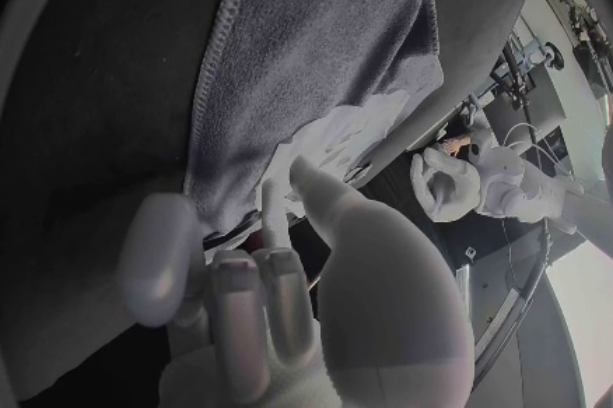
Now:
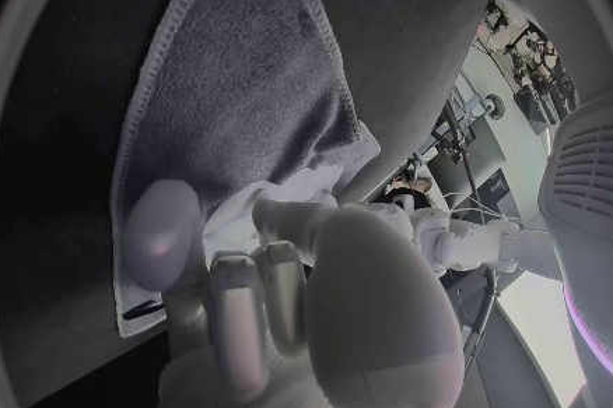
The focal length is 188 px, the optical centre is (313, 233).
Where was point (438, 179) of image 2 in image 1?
[496, 128]
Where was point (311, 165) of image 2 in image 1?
[387, 82]
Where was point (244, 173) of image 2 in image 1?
[330, 79]
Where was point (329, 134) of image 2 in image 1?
[412, 44]
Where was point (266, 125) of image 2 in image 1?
[358, 22]
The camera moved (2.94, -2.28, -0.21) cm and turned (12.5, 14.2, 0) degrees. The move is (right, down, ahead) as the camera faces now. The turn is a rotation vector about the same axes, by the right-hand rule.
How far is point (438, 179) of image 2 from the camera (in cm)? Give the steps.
Match in image 1: (496, 128)
Lens distortion: too large to triangulate
Depth by eye ≈ 106.3 cm
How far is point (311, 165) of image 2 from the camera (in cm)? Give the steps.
Match in image 1: (387, 82)
Lens distortion: too large to triangulate
Depth by eye ≈ 17.7 cm
